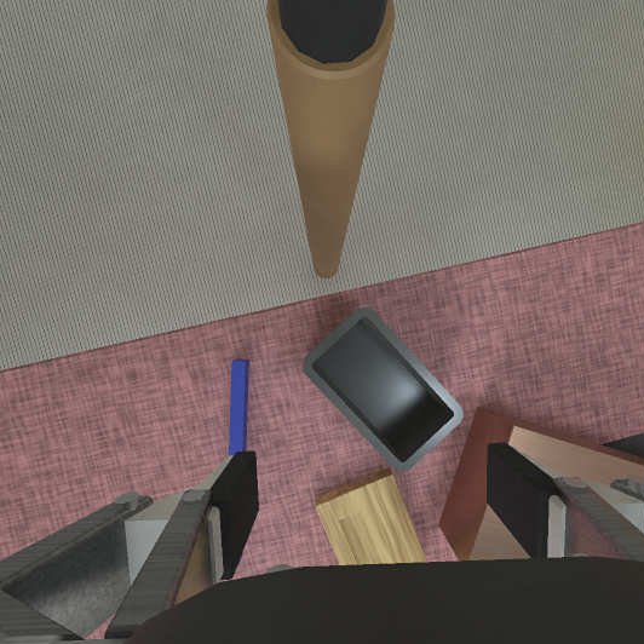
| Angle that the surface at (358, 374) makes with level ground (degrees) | 0 degrees |
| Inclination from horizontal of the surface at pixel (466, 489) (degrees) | 90 degrees |
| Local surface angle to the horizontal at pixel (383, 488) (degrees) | 0 degrees |
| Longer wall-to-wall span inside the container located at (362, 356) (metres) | 0.090 m |
